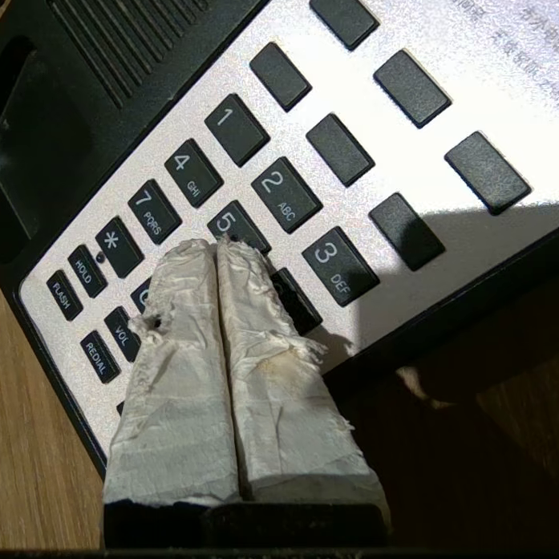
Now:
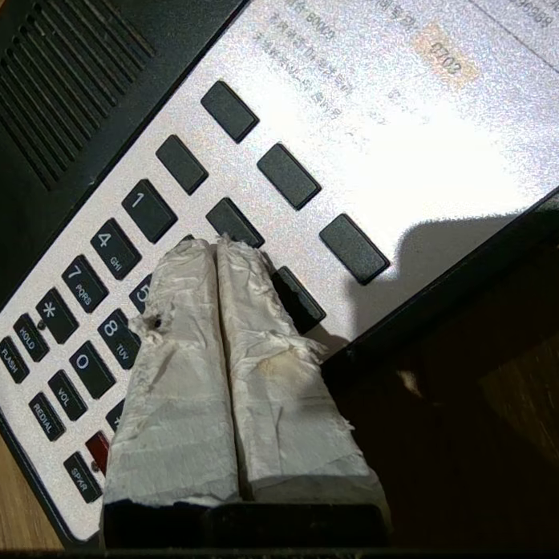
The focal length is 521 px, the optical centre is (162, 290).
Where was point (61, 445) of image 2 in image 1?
[114, 388]
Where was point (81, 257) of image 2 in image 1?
[152, 181]
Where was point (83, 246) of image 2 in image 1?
[155, 169]
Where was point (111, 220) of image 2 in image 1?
[190, 140]
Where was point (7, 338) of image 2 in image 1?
[60, 272]
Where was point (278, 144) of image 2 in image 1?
[402, 51]
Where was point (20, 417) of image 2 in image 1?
[70, 357]
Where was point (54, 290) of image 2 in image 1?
[117, 219]
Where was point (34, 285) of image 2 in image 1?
[94, 214]
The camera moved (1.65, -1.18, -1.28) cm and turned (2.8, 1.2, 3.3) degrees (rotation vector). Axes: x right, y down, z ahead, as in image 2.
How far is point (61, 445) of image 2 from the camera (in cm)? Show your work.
Match in image 1: (114, 388)
Lens distortion: small
With the camera's turn undone = (114, 388) rotated by (-2.8, -1.2, -3.3) degrees = (109, 418)
Disparity in x = 109 - 61 = 48 px
Pixels from centre = 109 - 162 = -53 px
Depth = (focal length * move right - pixels from centre * move ahead) / disparity = (521 * 1.65 - (-53) * (-1.28)) / 48 = (859.65 - 67.84) / 48 = 791.81 / 48 = 16.5 cm
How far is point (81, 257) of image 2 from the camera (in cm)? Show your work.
Match in image 1: (152, 181)
Lens distortion: small
With the camera's turn undone = (152, 181) rotated by (-2.8, -1.2, -3.3) degrees = (136, 208)
Disparity in x = 136 - 81 = 55 px
Pixels from centre = 136 - 162 = -26 px
Depth = (focal length * move right - pixels from centre * move ahead) / disparity = (521 * 1.65 - (-26) * (-1.28)) / 55 = (859.65 - 33.28) / 55 = 826.37 / 55 = 15.0 cm
